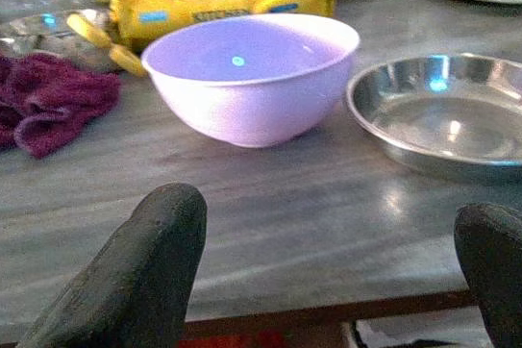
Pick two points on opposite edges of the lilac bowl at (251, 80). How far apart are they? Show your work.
Actual size ≈ 11.7 cm
Opposite edges: (152, 80), (347, 80)
Apparent size = 347 - 152 = 195 px
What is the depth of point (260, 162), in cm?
26.1
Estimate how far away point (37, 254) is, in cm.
20.8
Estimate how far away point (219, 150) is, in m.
0.277
